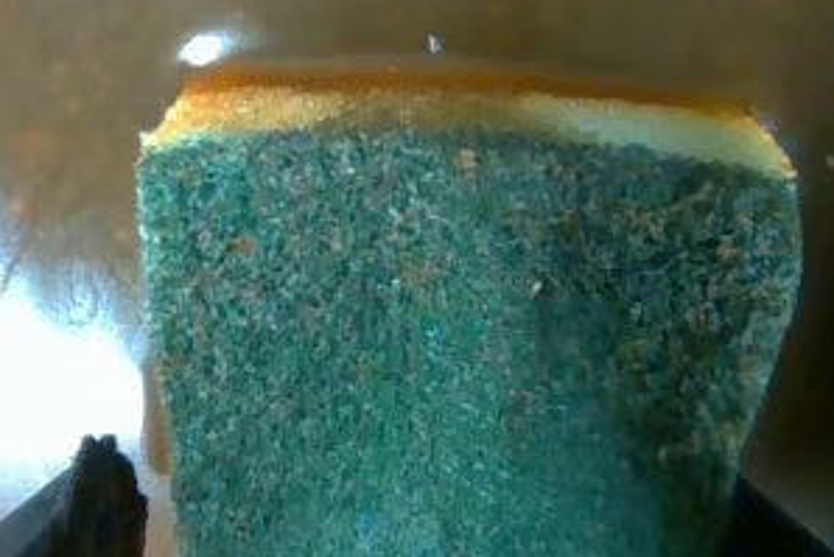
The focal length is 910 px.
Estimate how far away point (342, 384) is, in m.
0.078
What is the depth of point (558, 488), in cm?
8.0
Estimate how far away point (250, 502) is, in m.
0.082
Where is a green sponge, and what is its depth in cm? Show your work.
Position in the image: (468, 384)
Edge pixels: (152, 368), (773, 368)
Size in the image = 773 - 152 = 621 px
Real size ≈ 5.3 cm
Distance from the camera = focal length × real size / size in the image = 910 × 5.3 / 621 = 7.8 cm
